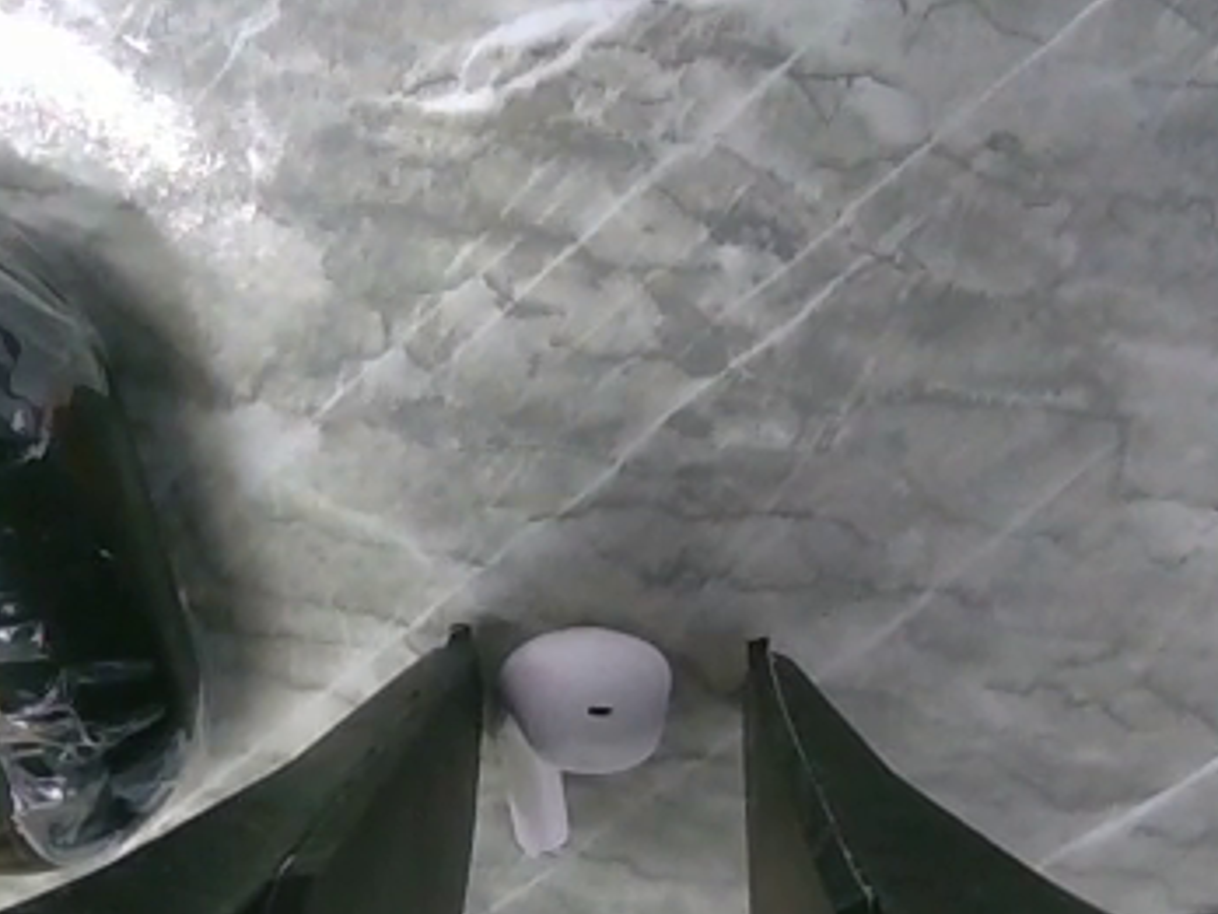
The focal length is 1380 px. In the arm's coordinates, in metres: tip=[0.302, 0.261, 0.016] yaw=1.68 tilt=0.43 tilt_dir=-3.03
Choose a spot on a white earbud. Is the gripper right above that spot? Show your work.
White earbud: pixel (582, 688)
Where the gripper would land: (602, 685)
Gap right in the image ≈ -0.002 m
Gap up in the image ≈ 0.002 m
Image right, in the arm's axes = (cos(yaw), sin(yaw)) = (cos(1.68), sin(1.68)) = (-0.109, 0.994)
Image up, in the arm's axes = (-sin(yaw), cos(yaw)) = (-0.994, -0.109)
Move = gap right × image right + gap up × image up = -0.002 × (-0.109, 0.994) + 0.002 × (-0.994, -0.109) = (-0.002, -0.002) m
Target = tip + move = (0.302, 0.261) + (-0.002, -0.002) = (0.300, 0.259) m
Distance to move = √((-0.002)² + (-0.002)²) = 0.003 m
Lined up (within 0.02 m)? 0.003 < 0.02, so yes
